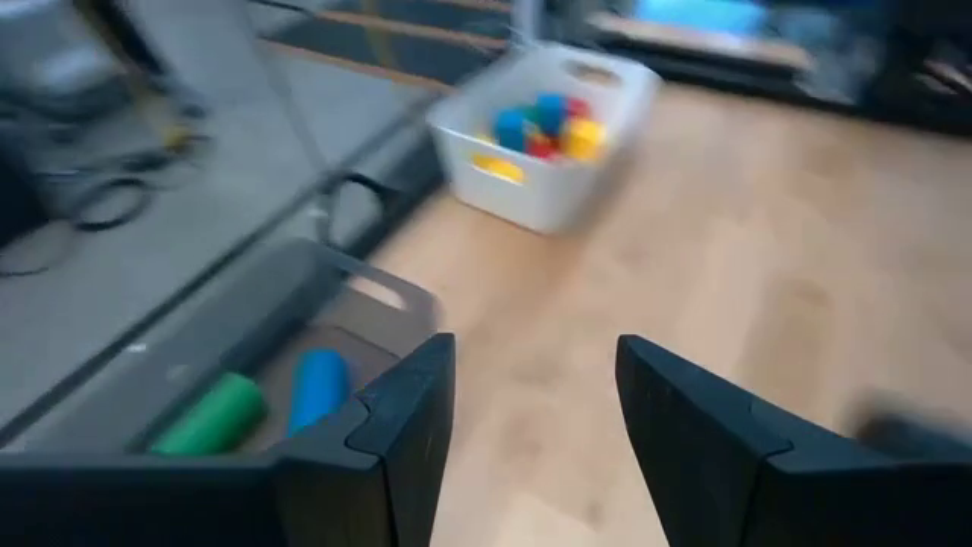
Should the gripper head left in the camera's view if it wants to get sideways closer to the green cylinder located at <228, 412>? Answer: Yes.
Is more or less of the blue block located at <322, 382> found on the photo's right half than on its left half? Answer: Less.
Stitching this image onto the right end of a panorama, would the green cylinder located at <228, 412> sit nearer the stitch line than the far edge? Answer: Yes.
Would the centre of the photo get closer to the blue block located at <322, 382> if the blue block located at <322, 382> were nudged slightly leftward? Answer: No.
